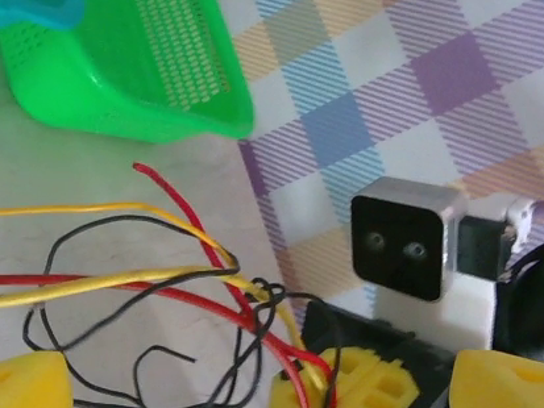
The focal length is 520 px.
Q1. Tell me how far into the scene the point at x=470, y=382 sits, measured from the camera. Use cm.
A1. 8.9

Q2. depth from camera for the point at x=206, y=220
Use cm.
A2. 57.1

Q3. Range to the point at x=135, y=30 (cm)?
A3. 56.7

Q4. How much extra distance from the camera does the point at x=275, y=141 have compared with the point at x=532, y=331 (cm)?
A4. 53.9

